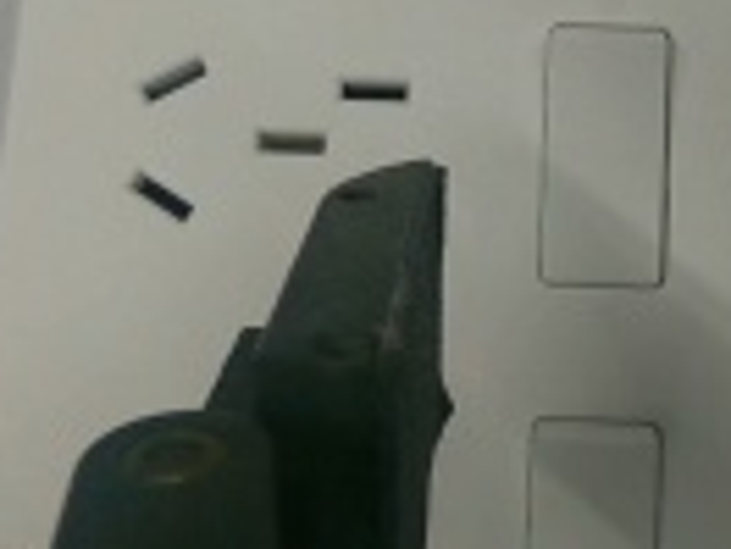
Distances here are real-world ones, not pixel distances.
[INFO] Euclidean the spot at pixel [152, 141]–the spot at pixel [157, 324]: 0.021m
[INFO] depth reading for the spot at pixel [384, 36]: 0.137m
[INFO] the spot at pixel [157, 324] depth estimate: 0.139m
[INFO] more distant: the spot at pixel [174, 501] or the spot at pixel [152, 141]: the spot at pixel [152, 141]
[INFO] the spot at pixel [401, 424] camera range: 0.072m
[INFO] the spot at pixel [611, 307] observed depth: 0.129m
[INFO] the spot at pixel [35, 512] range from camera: 0.138m
